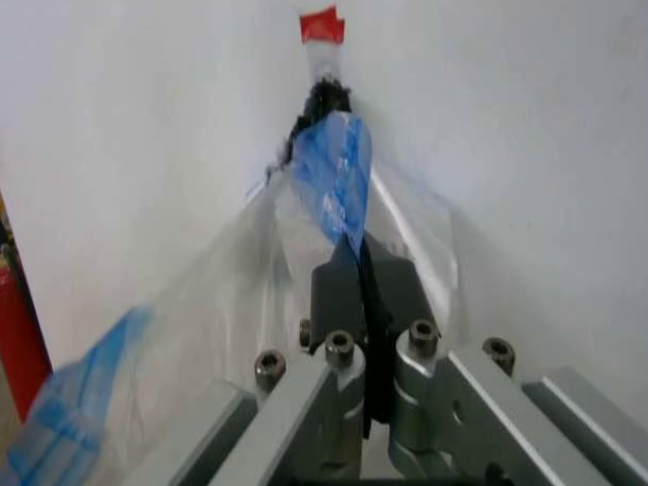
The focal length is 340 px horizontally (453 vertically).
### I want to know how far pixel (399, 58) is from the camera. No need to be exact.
42 cm

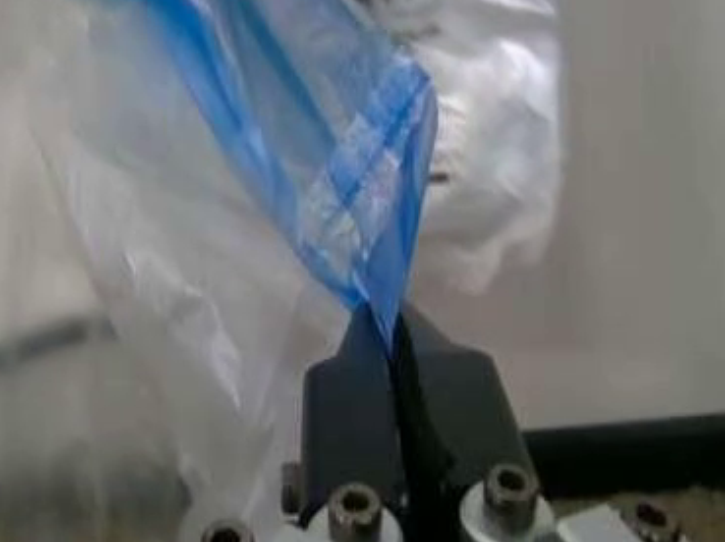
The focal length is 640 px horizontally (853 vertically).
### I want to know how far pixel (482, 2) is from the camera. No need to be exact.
29 cm

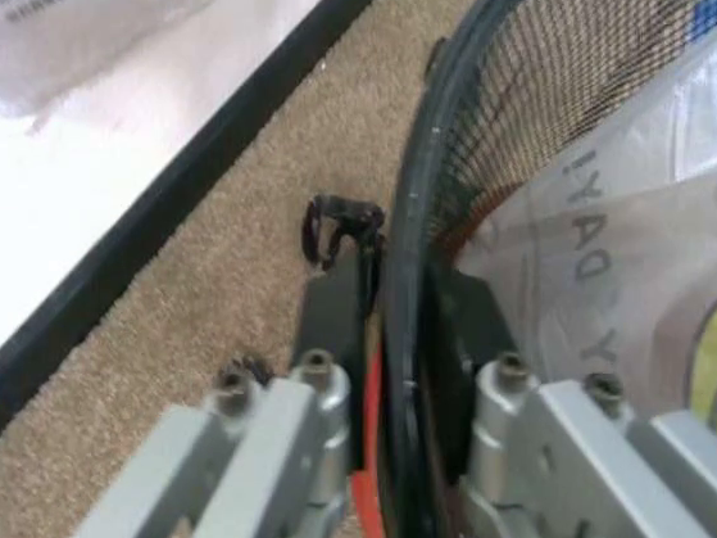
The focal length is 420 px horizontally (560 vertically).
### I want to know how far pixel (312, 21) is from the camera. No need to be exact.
36 cm

